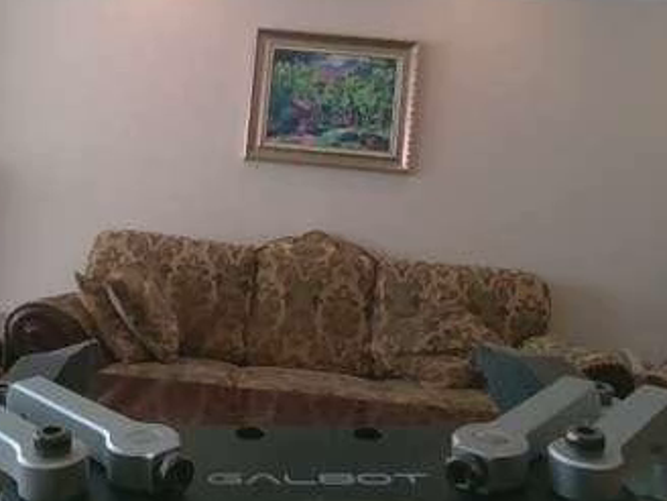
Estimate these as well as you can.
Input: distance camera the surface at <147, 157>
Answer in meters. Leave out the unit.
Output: 3.608
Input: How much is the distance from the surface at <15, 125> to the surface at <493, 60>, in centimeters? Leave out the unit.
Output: 225.0
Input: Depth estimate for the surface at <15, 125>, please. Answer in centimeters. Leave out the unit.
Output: 356.9
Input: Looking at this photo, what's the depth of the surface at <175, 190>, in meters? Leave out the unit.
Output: 3.616
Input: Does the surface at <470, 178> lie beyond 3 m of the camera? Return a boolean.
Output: True
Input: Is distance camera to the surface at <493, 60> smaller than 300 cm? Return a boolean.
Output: False
